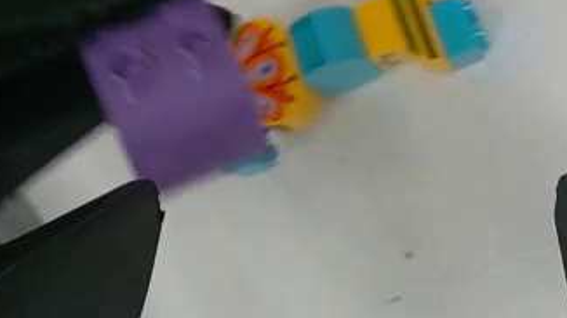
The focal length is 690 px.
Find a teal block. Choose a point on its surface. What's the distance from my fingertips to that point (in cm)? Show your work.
Where the fingertips would meet: at (356, 191), depth ~ 14.9 cm
Teal block: at (333, 58), depth ~ 36.2 cm
Ahead = object depth - fingertip depth = 36.2 - 14.9 = 21.3 cm
Right of the fingertips ~ -2.0 cm
Down from the fingertips ~ -4.2 cm
Straight-line distance = sqrt(ahead**2 + right**2 + down**2) = sqrt(21.3**2 + (-2.0)**2 + (-4.2)**2) = 21.8 cm
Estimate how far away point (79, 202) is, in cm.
51.1
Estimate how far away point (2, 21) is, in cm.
14.3
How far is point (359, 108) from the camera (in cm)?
41.9
